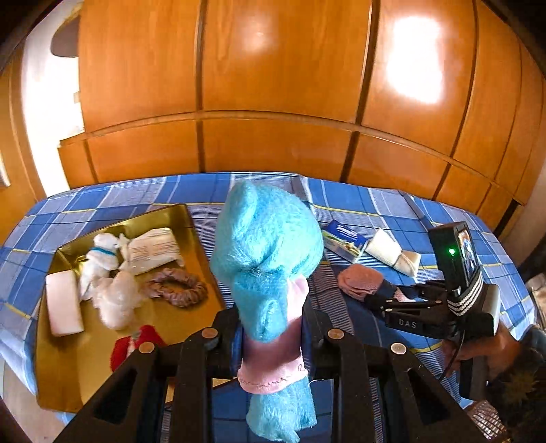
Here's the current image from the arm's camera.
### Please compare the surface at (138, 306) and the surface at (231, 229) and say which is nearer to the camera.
surface at (231, 229)

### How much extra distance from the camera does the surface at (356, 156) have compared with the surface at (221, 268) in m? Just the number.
0.405

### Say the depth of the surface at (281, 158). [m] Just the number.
0.498

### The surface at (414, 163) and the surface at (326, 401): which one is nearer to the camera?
surface at (326, 401)

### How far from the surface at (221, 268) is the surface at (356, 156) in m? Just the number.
0.526

